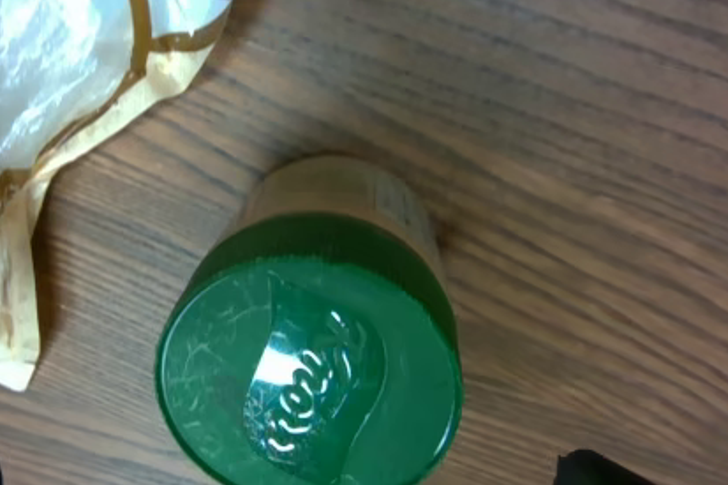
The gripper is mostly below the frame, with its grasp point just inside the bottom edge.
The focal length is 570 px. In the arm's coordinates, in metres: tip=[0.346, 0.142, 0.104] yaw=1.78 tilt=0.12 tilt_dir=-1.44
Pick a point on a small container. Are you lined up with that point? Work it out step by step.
Small container: pixel (311, 360)
Where the gripper would land: (302, 387)
Gap right in the image ≈ 0.001 m
Gap up in the image ≈ 0.006 m
Image right, in the arm's axes = (cos(yaw), sin(yaw)) = (cos(1.78), sin(1.78)) = (-0.208, 0.978)
Image up, in the arm's axes = (-sin(yaw), cos(yaw)) = (-0.978, -0.208)
Move = gap right * image right + gap up * image up = 0.001 * (-0.208, 0.978) + 0.006 * (-0.978, -0.208) = (-0.006, 0.000) m
Goal = tip + move = (0.346, 0.142) + (-0.006, 0.000) = (0.340, 0.142) m
Length of the move = sqrt((-0.006)^2 + 0.000^2) = 0.006 m
Lined up (within 0.02 m)? 0.006 < 0.02, so yes
